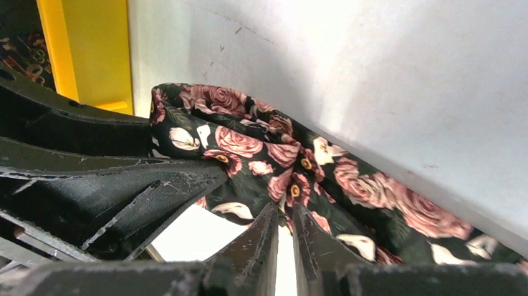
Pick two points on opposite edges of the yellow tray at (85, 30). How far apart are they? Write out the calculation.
True size ≈ 6.1 cm
Edge pixels: (50, 59), (129, 54)
Apparent size = √((129 − 50)² + (59 − 54)²) = 79 px
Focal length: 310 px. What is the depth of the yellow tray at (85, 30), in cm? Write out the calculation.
Distance from the camera = focal length × true size ÷ apparent size = 310 × 6.1 ÷ 79 = 23.9 cm
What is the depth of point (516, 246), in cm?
11.8
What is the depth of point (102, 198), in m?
0.15
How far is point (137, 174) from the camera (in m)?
0.15
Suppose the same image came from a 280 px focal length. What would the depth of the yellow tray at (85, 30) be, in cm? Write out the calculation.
Distance from the camera = focal length × true size ÷ apparent size = 280 × 6.1 ÷ 79 = 21.6 cm
